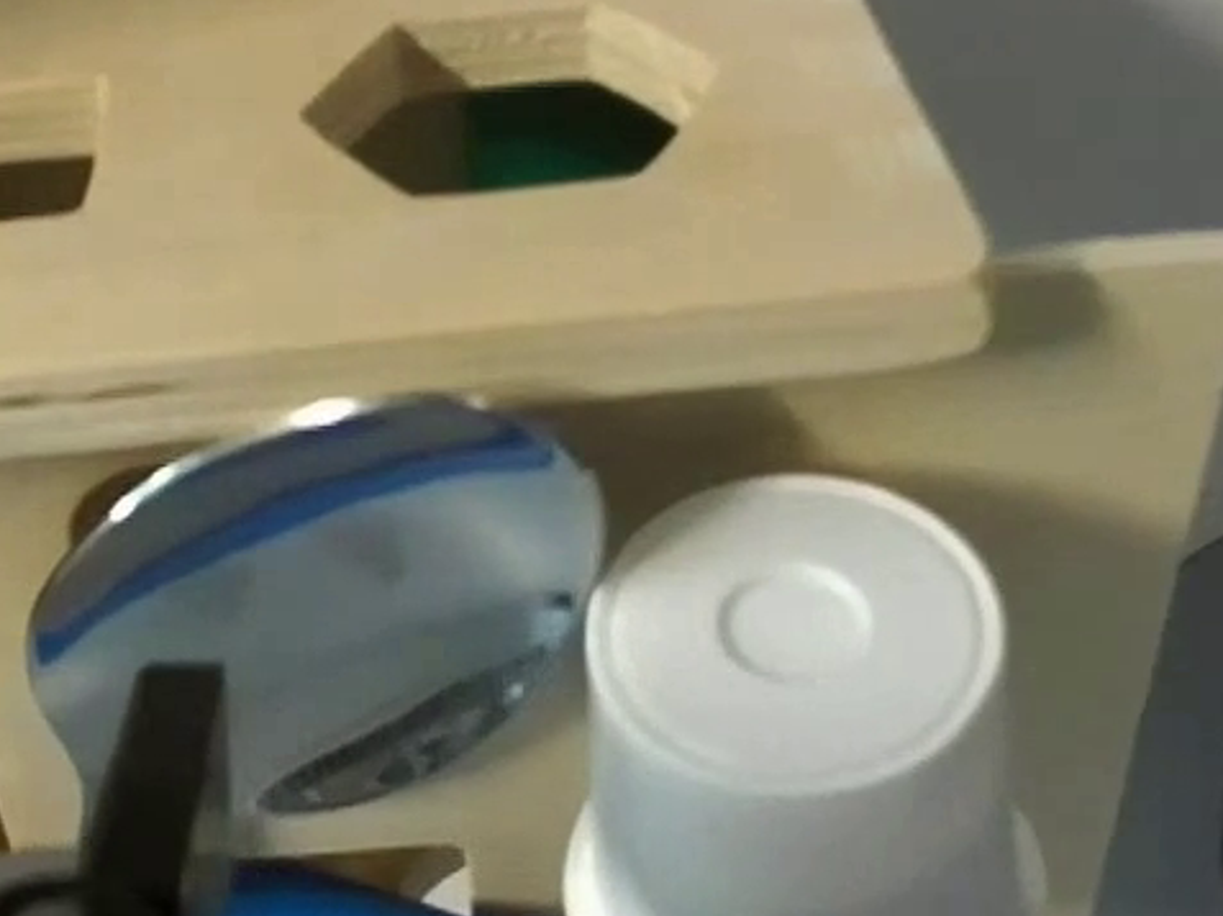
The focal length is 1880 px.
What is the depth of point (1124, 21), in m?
0.311
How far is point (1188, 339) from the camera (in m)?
0.187
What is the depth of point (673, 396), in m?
0.181
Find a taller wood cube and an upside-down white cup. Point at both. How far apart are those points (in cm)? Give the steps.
Taller wood cube: at (278, 257), depth ≈ 18.0 cm
Upside-down white cup: at (798, 722), depth ≈ 16.8 cm
Offset in the image plane ≈ 6.4 cm
Depth offset = 18.0 − 16.8 = 1.2 cm
Distance = √(offset in the image plane² + depth offset²) = √(6.4² + 1.2²) = 6.5 cm
